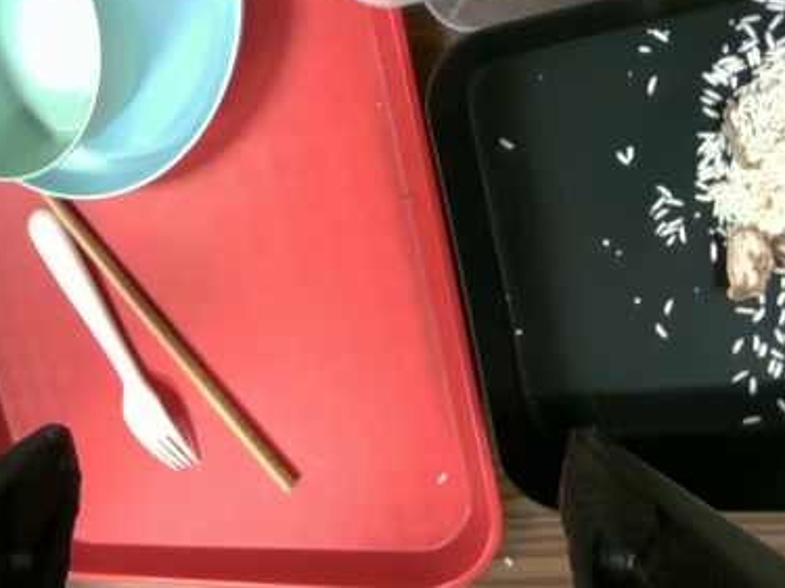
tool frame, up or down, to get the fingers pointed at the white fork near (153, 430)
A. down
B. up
A
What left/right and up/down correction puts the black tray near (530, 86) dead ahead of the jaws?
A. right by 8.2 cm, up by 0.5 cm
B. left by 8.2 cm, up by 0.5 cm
A
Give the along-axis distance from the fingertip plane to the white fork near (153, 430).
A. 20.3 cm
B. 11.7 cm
A
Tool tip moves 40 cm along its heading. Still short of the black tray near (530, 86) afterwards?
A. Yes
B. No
B
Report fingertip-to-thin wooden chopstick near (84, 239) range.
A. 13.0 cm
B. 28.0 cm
B
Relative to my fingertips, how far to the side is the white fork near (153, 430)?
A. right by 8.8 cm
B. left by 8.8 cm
B
